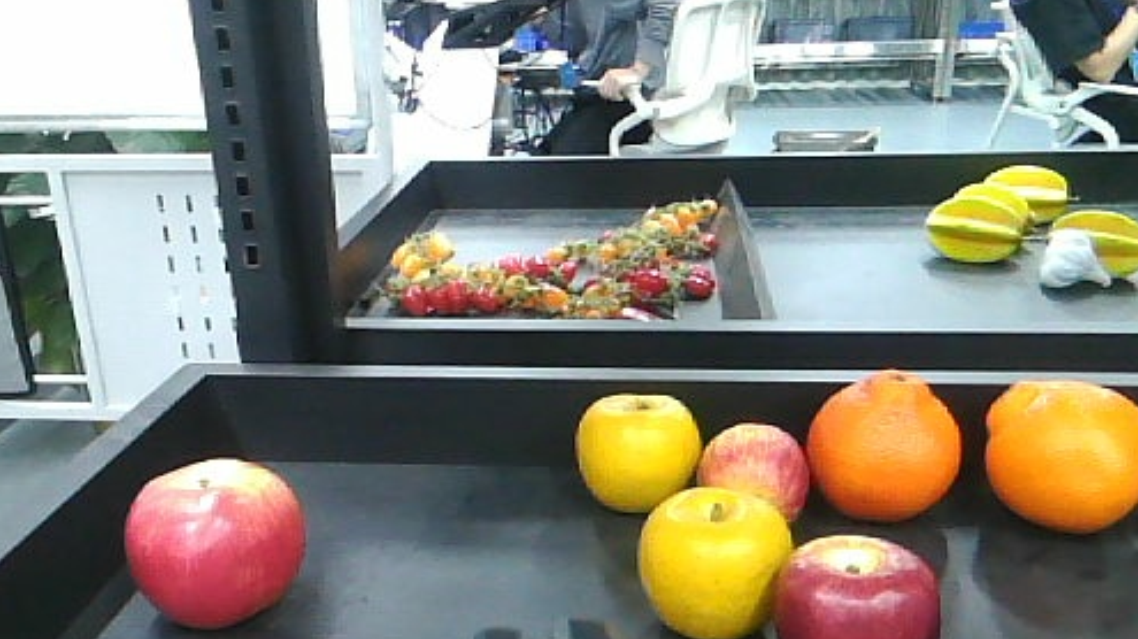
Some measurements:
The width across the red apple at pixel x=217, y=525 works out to 3.8 in.
